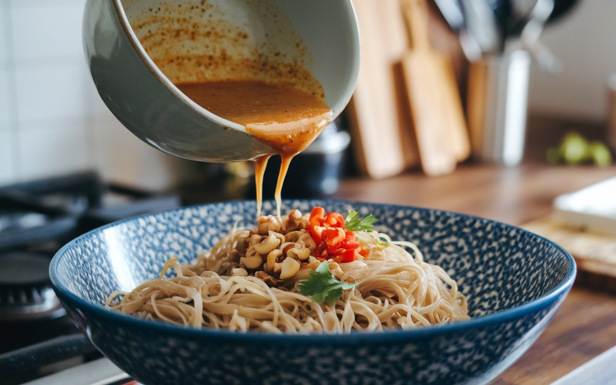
The bowl rim @ (323, 336) and the utensil holder: which is the larger item? Reply in plain English. Probably the bowl rim.
How far away from the viewer does the green herb garnish @ (323, 285) sit? I need it in millimetres. Reply in plain English. Somewhere near 597 mm.
What gripper opening do I need for the green herb garnish @ (323, 285)? I need it in millimetres. Reply in plain English. Around 33 mm, I'd say.
Tell which is farther away: the utensil holder or the bowl rim @ (323, 336). Reply in plain English. The utensil holder, by depth.
